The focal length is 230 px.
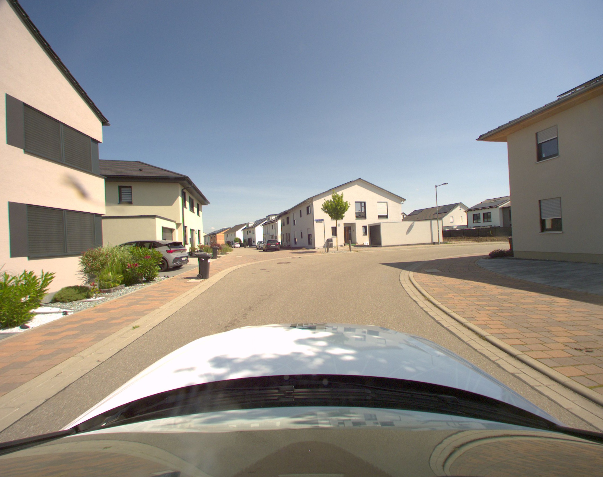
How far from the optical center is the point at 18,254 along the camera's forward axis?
20.1ft

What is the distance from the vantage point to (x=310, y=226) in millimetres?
28558

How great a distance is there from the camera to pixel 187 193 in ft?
64.8

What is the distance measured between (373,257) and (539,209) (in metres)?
8.03

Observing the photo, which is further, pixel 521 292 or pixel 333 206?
pixel 333 206

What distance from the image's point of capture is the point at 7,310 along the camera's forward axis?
402 cm

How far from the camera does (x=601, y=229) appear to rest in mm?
7549

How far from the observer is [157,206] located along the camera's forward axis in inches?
646

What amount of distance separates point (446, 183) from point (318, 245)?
49.6ft

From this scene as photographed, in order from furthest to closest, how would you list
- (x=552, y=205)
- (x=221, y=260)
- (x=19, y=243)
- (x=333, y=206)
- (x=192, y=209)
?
(x=192, y=209), (x=333, y=206), (x=221, y=260), (x=552, y=205), (x=19, y=243)

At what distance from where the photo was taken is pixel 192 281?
326 inches

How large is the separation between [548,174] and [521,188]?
1.02 m

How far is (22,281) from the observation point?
170 inches

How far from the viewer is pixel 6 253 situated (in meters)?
5.90

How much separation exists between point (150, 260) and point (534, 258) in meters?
15.1

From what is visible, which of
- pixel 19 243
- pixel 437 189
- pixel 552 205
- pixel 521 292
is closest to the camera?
pixel 521 292

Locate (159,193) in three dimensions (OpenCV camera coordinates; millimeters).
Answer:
(-10688, -3148, 16457)

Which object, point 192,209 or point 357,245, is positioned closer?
point 192,209

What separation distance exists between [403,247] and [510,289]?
57.5 ft

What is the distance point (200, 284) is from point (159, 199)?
12119 millimetres

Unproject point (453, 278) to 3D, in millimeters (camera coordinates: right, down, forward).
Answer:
(4754, 1311, 7277)

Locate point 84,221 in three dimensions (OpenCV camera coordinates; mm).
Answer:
(-8096, -570, 8241)

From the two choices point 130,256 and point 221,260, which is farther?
point 221,260
